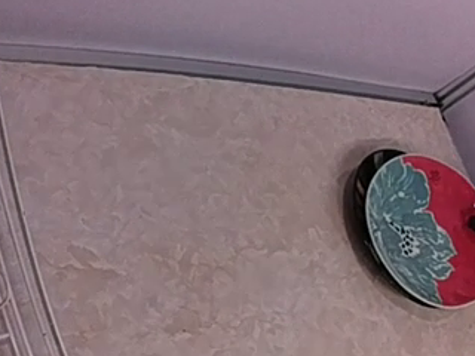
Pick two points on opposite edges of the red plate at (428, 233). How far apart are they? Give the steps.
Physical size ≈ 21.5 cm
Edges: (405, 155), (452, 310)
Size in pixels = sqrt((452 - 405)^2 + (310 - 155)^2) = 162 px
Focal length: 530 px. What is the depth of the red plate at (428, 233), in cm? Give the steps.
Depth = focal length * physical size / size in pixels = 530 * 21.5 / 162 = 70.3 cm
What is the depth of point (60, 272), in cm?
39.9
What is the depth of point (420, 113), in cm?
86.4
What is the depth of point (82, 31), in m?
0.509
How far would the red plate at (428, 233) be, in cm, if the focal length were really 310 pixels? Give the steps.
Depth = focal length * physical size / size in pixels = 310 * 21.5 / 162 = 41.1 cm
